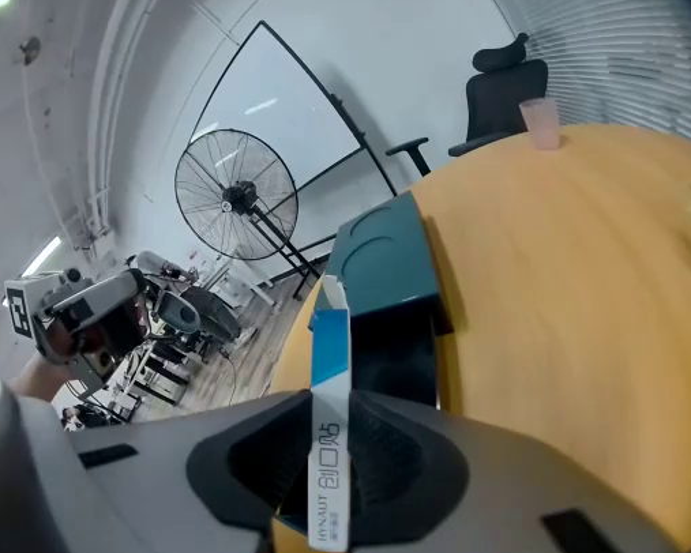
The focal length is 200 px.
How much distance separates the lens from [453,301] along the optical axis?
8.98 inches

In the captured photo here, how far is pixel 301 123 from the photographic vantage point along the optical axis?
0.996 m

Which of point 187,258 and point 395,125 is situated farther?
point 187,258

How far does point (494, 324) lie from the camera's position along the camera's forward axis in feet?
0.594

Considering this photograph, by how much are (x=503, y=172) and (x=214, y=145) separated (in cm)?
122.6

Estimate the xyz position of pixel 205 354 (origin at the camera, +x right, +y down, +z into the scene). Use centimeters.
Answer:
(-213.6, 117.9, 260.4)

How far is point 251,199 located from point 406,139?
3.410 feet

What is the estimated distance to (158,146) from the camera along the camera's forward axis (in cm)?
159.3

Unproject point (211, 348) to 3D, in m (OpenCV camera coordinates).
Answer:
(-2.019, 1.070, 2.645)

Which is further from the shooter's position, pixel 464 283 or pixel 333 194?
pixel 333 194

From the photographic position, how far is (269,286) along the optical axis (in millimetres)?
2823

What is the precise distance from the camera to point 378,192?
5.018 ft

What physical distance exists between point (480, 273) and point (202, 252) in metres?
3.465

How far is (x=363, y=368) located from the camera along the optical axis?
206mm

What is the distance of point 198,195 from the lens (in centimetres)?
97.2

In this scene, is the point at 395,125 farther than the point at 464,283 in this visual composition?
Yes

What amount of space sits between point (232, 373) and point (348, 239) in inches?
87.27

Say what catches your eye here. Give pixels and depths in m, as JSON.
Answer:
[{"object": "open box", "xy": [401, 357], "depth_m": 0.191}]
